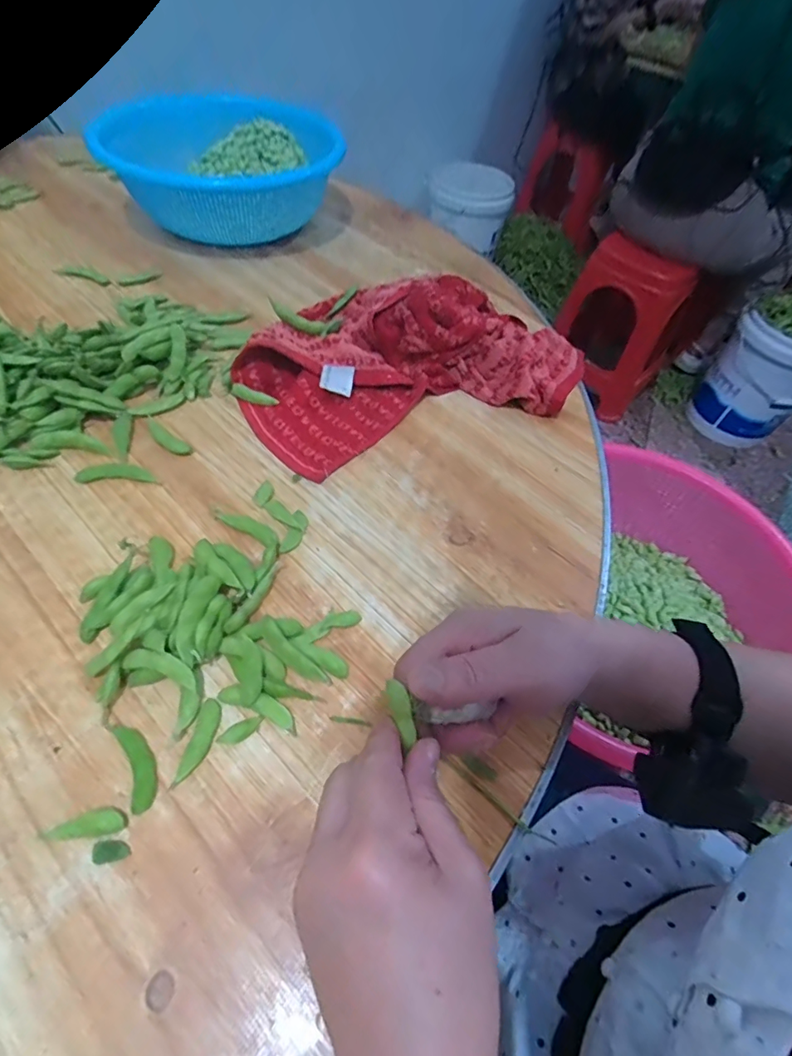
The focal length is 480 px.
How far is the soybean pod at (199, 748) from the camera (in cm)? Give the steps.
Endpoints: (210, 698), (176, 786)
Physical size ≈ 5.4 cm
Apparent size = √((210 − 176)² + (786 − 698)²) = 94 px
Distance = focal length × physical size ÷ apparent size = 480 × 5.4 ÷ 94 = 27.6 cm
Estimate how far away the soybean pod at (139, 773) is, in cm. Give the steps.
Endpoints: (122, 725), (144, 812)
Physical size ≈ 5.0 cm
Apparent size = √((144 − 122)² + (812 − 725)²) = 90 px
Distance = focal length × physical size ÷ apparent size = 480 × 5.0 ÷ 90 = 26.7 cm
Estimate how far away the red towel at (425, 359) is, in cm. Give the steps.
Endpoints: (251, 428), (568, 341)
Physical size ≈ 31.1 cm
Apparent size = √((568 − 251)² + (428 − 341)²) = 329 px
Distance = focal length × physical size ÷ apparent size = 480 × 31.1 ÷ 329 = 45.4 cm
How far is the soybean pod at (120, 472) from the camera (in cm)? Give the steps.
Endpoints: (74, 475), (154, 476)
Physical size ≈ 6.2 cm
Apparent size = √((154 − 74)² + (476 − 475)²) = 80 px
Distance = focal length × physical size ÷ apparent size = 480 × 6.2 ÷ 80 = 37.2 cm
